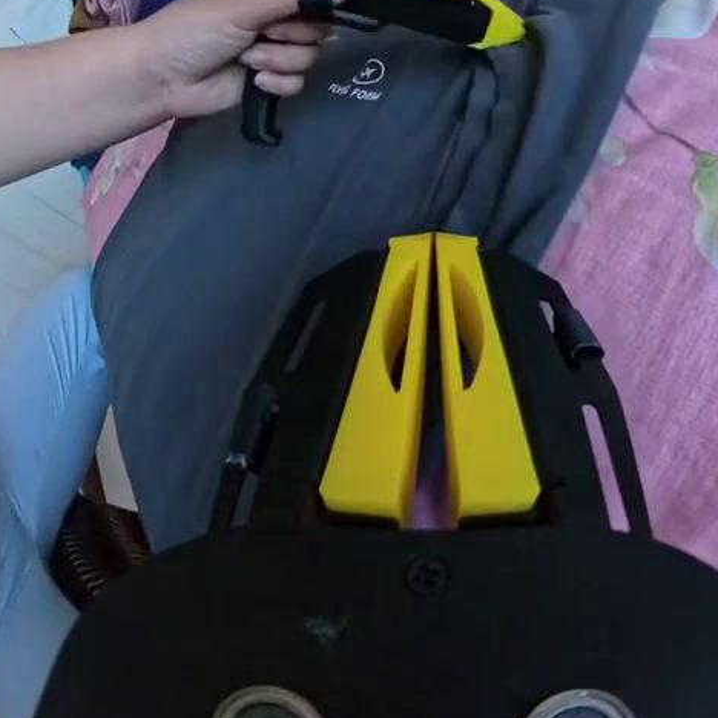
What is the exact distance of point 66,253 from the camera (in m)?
1.28

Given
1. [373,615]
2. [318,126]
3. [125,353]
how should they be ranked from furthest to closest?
[125,353] > [318,126] > [373,615]

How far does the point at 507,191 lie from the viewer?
14.5 centimetres

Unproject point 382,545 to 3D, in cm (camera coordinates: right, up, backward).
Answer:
(0.2, -2.5, -5.7)

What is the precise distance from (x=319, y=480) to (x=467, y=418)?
27 millimetres

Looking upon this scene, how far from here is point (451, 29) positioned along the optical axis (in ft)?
0.51

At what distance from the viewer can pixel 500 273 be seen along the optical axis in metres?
0.10

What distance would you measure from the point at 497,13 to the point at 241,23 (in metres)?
0.12

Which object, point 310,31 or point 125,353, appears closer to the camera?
point 310,31

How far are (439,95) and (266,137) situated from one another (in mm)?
105

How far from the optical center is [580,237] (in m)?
0.12

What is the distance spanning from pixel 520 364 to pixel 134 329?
31.5cm

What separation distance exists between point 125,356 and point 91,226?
14.23 inches

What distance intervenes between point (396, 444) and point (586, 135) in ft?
0.44

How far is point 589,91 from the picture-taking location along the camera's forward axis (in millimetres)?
130

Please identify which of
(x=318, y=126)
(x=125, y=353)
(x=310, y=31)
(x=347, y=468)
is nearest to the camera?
(x=347, y=468)

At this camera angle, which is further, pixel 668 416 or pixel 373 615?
pixel 668 416

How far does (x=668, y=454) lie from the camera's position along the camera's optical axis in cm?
9.6

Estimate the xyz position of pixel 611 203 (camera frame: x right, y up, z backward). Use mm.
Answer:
(85, 49, -121)

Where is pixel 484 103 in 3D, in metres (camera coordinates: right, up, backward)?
(0.056, 0.116, -0.168)

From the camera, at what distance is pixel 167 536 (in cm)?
23.6

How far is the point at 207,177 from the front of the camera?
309 millimetres

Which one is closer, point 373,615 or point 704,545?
point 373,615
